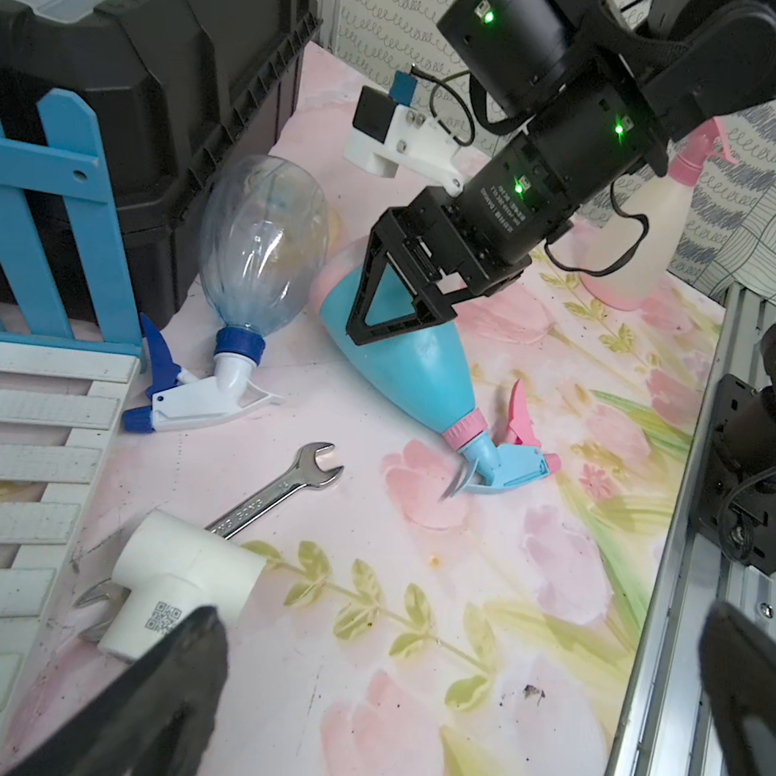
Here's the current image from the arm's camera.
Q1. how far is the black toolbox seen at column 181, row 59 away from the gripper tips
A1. approx 322 mm

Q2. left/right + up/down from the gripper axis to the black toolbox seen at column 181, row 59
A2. left by 161 mm, up by 100 mm

